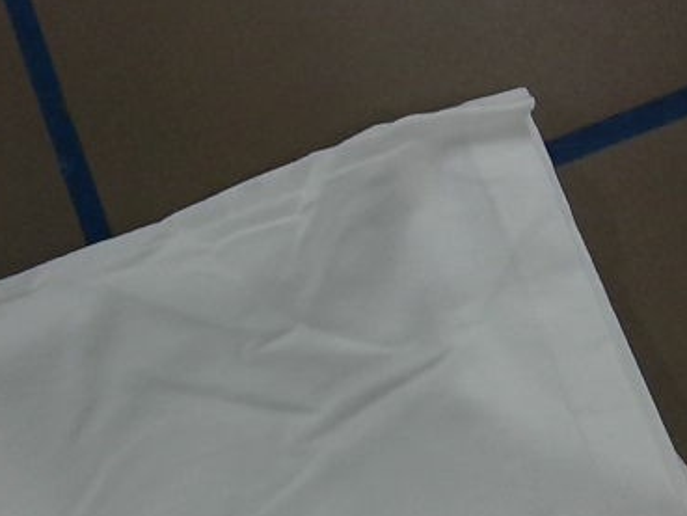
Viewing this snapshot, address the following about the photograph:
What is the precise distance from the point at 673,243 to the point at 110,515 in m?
0.21

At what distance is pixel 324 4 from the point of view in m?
0.32

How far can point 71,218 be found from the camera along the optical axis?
12.64 inches

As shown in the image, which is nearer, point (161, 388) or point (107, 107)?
point (161, 388)

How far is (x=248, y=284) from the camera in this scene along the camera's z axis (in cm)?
29.7

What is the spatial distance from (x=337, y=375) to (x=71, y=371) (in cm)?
9.3

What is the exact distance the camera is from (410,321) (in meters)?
0.29

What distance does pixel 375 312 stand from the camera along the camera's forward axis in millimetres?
289

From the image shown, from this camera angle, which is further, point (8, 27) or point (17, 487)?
point (8, 27)

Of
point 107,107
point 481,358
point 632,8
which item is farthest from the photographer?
point 107,107

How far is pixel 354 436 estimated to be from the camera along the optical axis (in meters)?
0.29

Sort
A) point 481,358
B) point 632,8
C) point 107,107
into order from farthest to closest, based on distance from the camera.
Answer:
1. point 107,107
2. point 632,8
3. point 481,358

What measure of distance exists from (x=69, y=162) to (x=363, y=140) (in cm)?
10.9

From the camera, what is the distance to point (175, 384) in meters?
0.30

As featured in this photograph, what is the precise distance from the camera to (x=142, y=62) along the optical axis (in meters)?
0.33

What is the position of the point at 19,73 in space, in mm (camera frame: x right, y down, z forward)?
(-121, -69, 334)

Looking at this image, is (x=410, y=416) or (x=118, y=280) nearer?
(x=410, y=416)

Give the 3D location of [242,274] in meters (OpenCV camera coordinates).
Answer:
(-0.034, 0.006, 0.297)

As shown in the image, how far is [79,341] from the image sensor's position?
30.4 cm

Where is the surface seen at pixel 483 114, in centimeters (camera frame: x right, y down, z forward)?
(4.8, -4.9, 29.7)

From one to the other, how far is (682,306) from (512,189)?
0.07 meters

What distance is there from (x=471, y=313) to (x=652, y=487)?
0.08 metres

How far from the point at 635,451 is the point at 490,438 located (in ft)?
0.15
